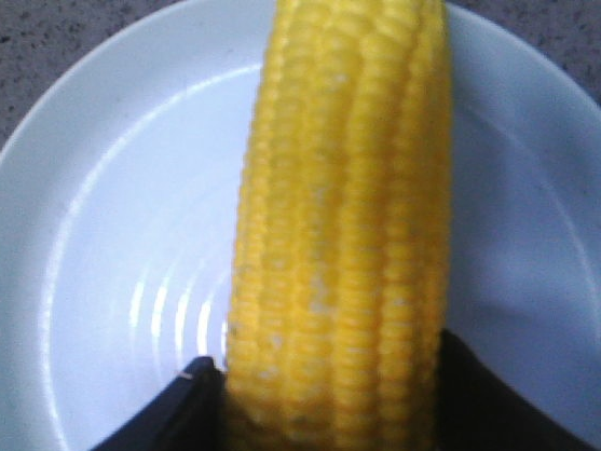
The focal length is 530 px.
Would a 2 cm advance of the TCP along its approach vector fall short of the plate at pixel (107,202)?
Yes.
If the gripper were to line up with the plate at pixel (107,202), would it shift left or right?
Left, no doubt.
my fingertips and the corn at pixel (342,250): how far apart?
It measures 0.036 m.
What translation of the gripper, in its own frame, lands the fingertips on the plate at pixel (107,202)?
You'd move 0.066 m to the left, 0.028 m up and 0.052 m forward.
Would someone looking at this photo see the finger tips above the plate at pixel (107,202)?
No.
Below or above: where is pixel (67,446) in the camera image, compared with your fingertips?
Pixel (67,446) appears below the fingertips in the camera image.
